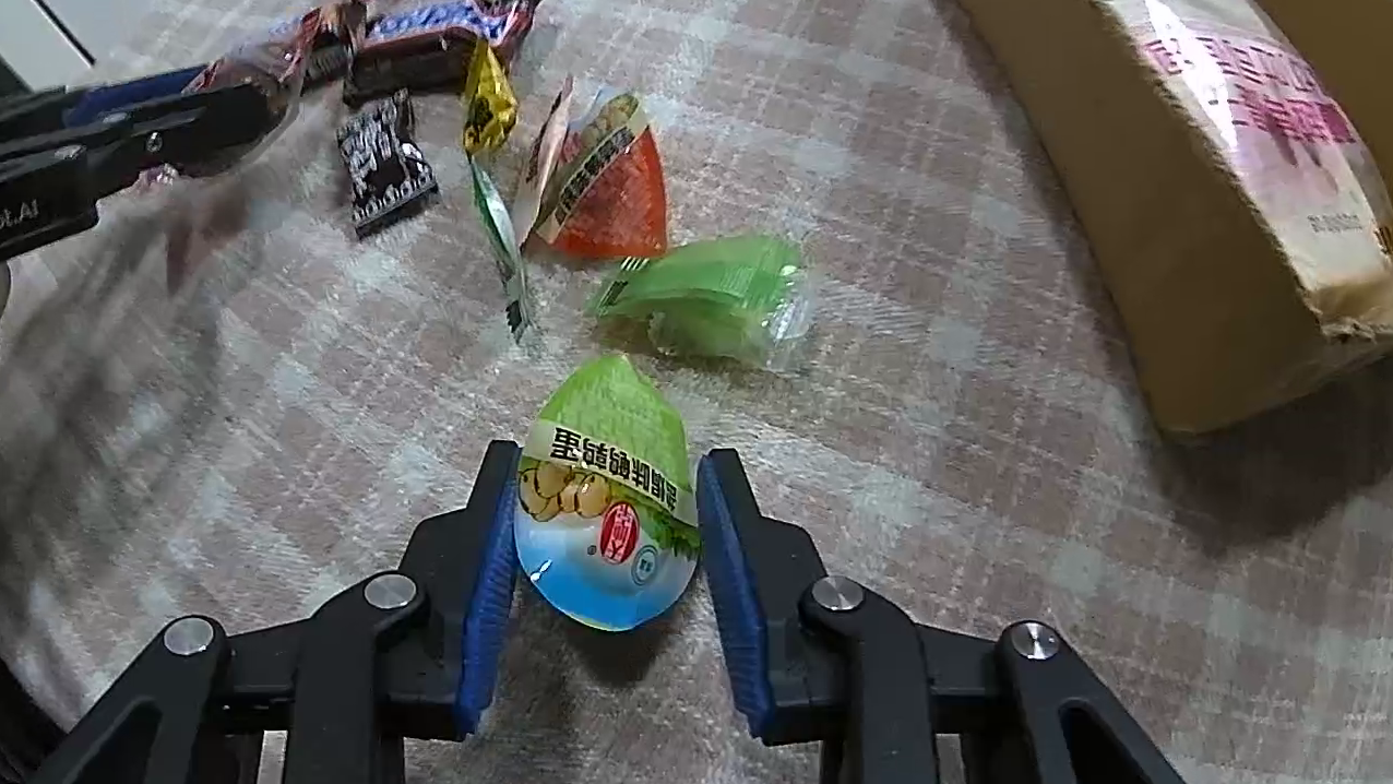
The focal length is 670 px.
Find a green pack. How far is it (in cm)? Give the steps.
Position in the image: (700, 288)
Opposite edges: (697, 242), (697, 359)
Size in pixels = 359 - 242 = 117 px
True size ≈ 2.5 cm
Depth = focal length * true size / size in pixels = 670 * 2.5 / 117 = 14.3 cm
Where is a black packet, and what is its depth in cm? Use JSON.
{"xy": [383, 163], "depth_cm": 18.8}
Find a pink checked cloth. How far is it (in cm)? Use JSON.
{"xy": [820, 64], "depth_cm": 18.2}
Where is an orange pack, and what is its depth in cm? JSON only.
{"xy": [607, 185], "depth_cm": 15.5}
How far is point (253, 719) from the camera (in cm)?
6.0
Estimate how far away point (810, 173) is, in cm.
16.6
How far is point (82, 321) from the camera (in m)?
0.20
